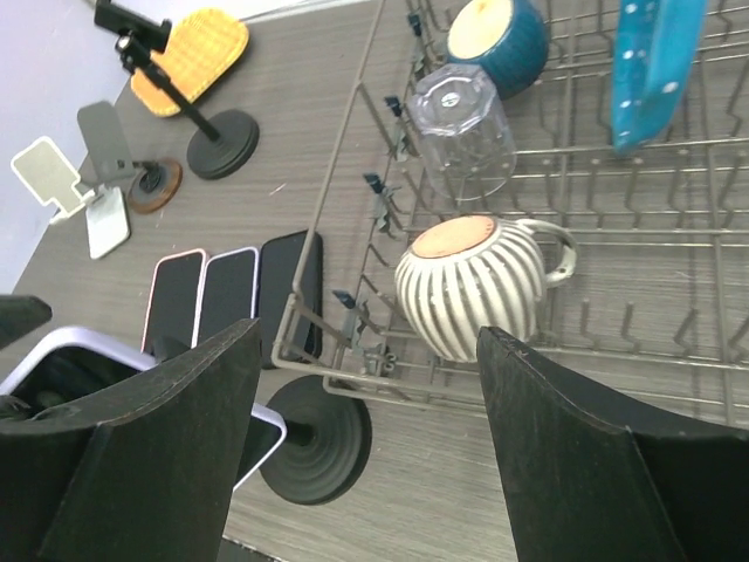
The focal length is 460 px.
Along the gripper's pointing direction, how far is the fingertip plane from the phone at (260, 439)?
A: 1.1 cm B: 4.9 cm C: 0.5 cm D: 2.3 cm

D

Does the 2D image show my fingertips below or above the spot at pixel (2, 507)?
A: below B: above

B

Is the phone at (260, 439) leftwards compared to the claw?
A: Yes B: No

A

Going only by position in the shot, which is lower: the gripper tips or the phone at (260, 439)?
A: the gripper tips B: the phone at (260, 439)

B

